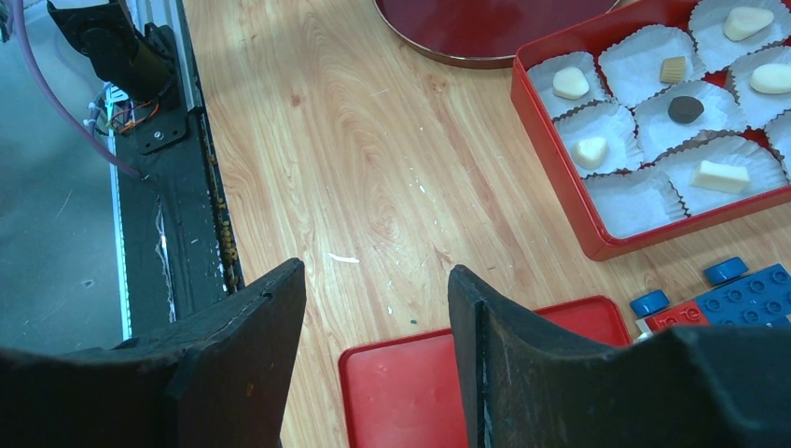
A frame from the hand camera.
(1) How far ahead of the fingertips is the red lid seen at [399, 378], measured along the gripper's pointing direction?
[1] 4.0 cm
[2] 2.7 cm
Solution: 1
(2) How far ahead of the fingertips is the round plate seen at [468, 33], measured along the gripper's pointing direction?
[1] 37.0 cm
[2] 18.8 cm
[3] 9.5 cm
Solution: 1
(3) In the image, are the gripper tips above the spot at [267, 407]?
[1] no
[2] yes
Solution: 2
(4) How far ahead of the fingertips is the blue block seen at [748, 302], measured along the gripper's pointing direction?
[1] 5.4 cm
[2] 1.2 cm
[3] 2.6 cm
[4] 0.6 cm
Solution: 1
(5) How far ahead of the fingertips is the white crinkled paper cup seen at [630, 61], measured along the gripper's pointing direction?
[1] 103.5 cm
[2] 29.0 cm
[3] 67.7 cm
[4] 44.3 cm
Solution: 2
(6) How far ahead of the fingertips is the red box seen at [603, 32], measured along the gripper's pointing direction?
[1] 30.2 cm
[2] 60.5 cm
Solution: 1
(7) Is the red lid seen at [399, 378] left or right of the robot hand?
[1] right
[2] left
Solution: 1
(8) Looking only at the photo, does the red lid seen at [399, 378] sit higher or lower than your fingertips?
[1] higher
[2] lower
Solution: 2
